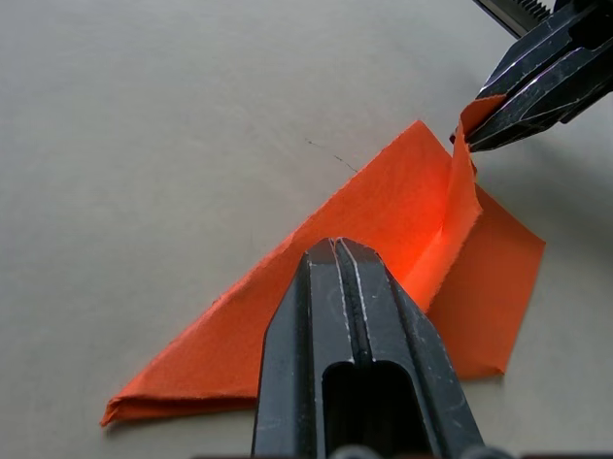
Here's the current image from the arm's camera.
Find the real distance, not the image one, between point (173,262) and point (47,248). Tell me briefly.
The Euclidean distance from point (173,262) to point (47,248) measures 2.5 cm.
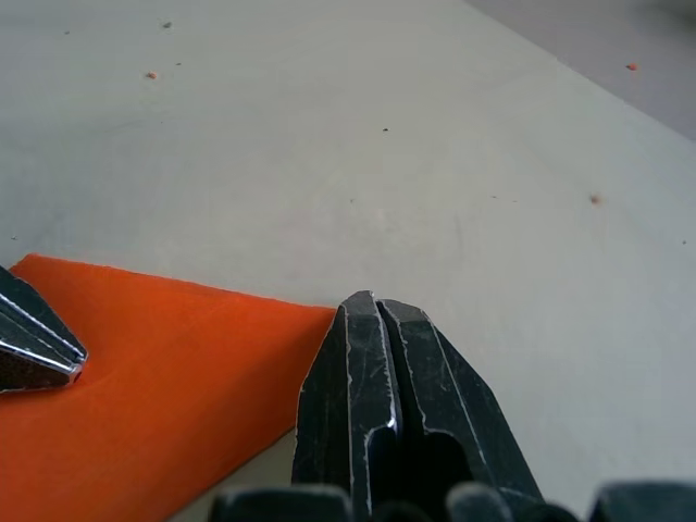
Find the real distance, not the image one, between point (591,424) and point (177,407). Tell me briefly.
The Euclidean distance from point (591,424) to point (177,407) measures 8.8 cm.
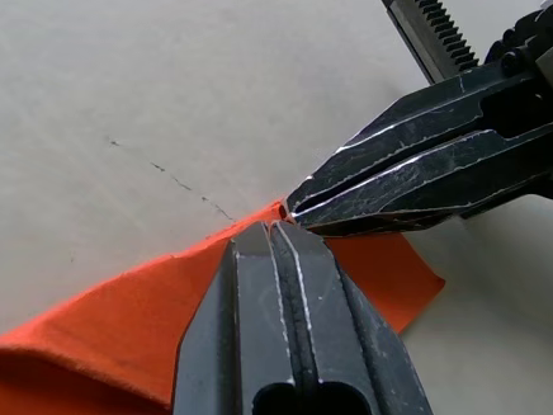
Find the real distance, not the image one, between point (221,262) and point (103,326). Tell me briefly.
The Euclidean distance from point (221,262) to point (103,326) measures 2.2 cm.
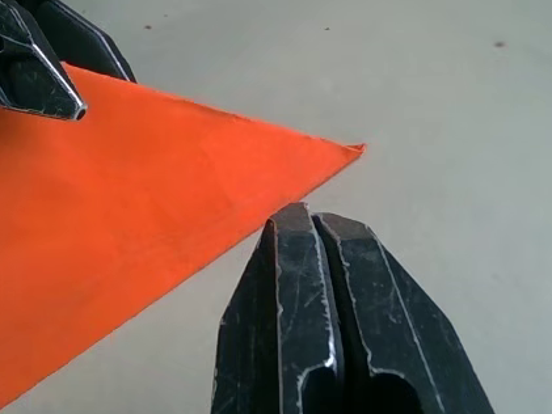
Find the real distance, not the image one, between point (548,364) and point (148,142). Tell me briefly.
The Euclidean distance from point (548,364) to point (148,142) measures 12.6 cm.
